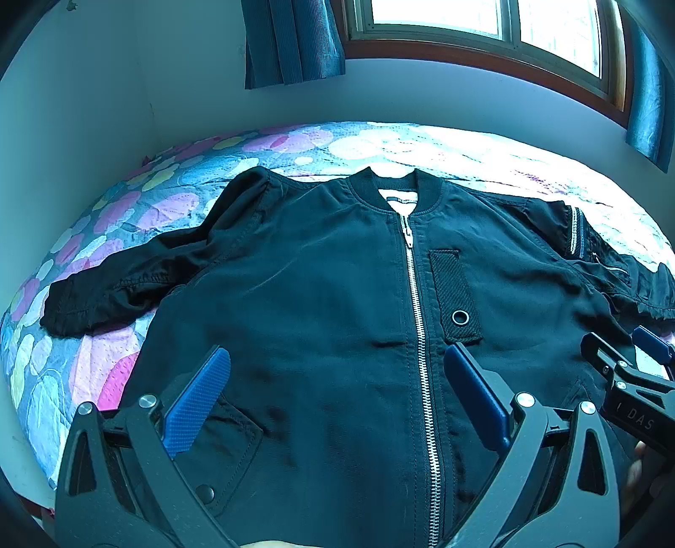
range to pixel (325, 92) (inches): 27.7
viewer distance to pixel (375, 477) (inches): 5.3
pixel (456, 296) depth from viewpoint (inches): 9.5
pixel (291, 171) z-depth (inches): 18.0
